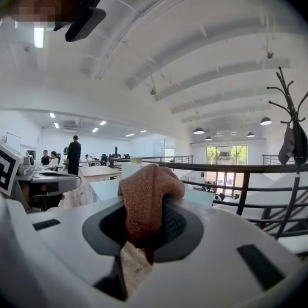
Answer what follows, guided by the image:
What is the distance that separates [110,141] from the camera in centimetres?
609.4

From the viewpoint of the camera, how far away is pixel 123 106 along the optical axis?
2.973 meters

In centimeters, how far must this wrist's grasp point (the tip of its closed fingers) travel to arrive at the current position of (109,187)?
96.2

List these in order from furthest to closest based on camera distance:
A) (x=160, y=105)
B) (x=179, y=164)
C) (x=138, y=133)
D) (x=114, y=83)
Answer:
(x=138, y=133), (x=160, y=105), (x=114, y=83), (x=179, y=164)

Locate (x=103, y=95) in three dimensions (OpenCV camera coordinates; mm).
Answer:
(-1613, -1907, 2386)

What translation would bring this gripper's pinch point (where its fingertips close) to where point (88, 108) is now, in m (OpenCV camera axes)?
(-1.859, -1.361, 1.942)

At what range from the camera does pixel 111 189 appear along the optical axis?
84.9cm

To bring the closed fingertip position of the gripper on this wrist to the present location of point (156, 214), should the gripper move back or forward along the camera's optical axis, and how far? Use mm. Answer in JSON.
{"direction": "back", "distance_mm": 29}

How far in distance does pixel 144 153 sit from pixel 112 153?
2318 millimetres

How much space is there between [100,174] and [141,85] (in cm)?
337.8

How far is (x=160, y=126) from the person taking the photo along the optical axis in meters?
4.588

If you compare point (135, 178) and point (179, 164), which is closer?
point (135, 178)

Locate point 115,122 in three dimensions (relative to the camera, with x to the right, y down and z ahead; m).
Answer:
(-1.323, -1.090, 2.844)

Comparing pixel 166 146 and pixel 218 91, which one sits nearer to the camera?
pixel 218 91

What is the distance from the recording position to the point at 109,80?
2396mm

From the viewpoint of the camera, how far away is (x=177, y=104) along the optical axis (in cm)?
466.5

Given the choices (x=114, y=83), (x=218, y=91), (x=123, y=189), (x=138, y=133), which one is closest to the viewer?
(x=123, y=189)

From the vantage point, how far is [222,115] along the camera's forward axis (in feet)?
14.384

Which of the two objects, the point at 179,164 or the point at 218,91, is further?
the point at 218,91

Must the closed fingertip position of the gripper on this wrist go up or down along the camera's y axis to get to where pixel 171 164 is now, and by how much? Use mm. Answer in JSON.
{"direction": "down", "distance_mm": 105}

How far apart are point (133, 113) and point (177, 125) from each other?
3.425 meters

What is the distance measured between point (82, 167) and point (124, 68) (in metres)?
3.167

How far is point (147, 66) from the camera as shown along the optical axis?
2145 mm

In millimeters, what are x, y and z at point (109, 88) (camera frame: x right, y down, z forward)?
(-1502, -2306, 2508)

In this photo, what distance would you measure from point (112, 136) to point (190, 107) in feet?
17.960

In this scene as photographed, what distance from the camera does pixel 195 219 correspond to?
58 mm

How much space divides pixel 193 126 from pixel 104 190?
7.029 meters
